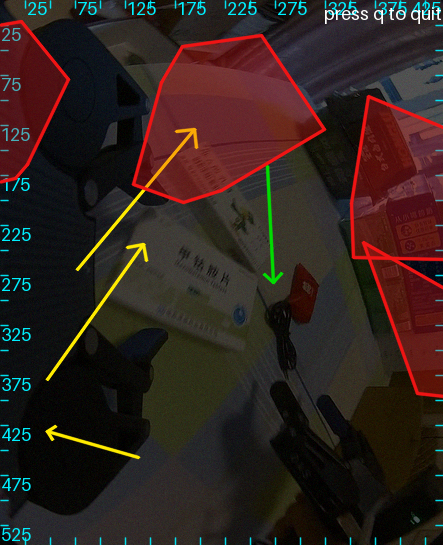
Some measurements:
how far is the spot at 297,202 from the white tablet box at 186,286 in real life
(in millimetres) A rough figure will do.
~236 millimeters

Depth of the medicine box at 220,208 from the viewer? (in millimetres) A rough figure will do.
~214 millimeters

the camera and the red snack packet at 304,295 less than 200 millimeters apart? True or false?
false

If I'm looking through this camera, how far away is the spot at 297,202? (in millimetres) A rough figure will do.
~347 millimeters

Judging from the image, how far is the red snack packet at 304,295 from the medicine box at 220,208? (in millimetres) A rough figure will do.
~146 millimeters

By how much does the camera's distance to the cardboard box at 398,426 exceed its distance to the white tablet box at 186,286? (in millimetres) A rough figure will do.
~111 millimeters

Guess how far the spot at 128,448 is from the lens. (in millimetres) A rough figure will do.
~69 millimeters

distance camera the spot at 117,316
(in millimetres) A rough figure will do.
~165 millimeters

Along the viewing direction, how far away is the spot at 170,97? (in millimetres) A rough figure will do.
~226 millimeters

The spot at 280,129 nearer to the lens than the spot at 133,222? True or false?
false

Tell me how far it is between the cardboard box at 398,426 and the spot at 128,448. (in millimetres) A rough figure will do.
~445 millimeters

